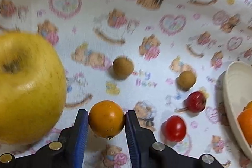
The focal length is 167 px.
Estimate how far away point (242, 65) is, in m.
0.230
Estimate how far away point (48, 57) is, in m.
0.110
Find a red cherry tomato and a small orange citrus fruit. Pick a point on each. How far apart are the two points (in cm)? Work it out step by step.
Red cherry tomato: pixel (174, 128), depth ≈ 14.6 cm
Small orange citrus fruit: pixel (106, 119), depth ≈ 11.4 cm
Offset across the image ≈ 7.1 cm
Depth offset = 14.6 - 11.4 = 3.2 cm
Straight-line distance = √(offset across the image² + depth offset²) = √(7.1² + 3.2²) = 7.8 cm
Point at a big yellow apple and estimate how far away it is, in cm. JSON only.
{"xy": [15, 87], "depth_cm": 8.9}
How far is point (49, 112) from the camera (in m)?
0.106
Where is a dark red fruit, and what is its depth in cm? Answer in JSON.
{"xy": [196, 101], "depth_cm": 17.0}
